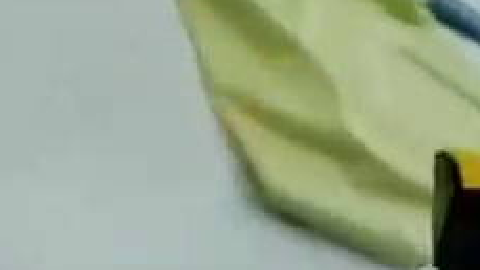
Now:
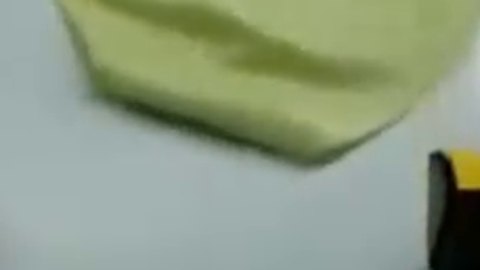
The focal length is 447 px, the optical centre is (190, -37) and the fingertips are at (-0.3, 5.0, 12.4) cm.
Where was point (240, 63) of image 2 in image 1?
[362, 185]
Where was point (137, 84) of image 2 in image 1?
[292, 202]
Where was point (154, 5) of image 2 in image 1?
[295, 125]
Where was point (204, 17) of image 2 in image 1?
[337, 143]
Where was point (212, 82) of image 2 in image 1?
[344, 201]
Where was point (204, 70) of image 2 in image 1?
[338, 190]
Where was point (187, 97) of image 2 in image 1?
[324, 212]
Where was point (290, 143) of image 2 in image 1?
[396, 254]
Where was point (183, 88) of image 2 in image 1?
[323, 205]
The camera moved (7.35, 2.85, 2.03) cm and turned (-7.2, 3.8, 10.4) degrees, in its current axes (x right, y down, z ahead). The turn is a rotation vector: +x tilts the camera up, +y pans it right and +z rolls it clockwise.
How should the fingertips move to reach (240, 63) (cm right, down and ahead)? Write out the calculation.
Match in image 1: (362, 185)
Lens distortion: too large to triangulate
Depth: about 20.3 cm
Right of the camera: about 2.3 cm
Down from the camera: about 4.7 cm
Offset = (right, down, depth) - fingertips = (2.3, 4.7, 20.3) - (-0.3, 5.0, 12.4) = (2.6, -0.3, 7.9) cm
Between the fingers? no
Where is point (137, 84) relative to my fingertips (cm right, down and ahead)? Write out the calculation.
Match in image 1: (292, 202)
Lens distortion: too large to triangulate
Depth: about 17.9 cm
Right of the camera: about -2.2 cm
Down from the camera: about 5.0 cm
Offset = (right, down, depth) - fingertips = (-2.2, 5.0, 17.9) - (-0.3, 5.0, 12.4) = (-1.9, 0.0, 5.5) cm
Between the fingers? no
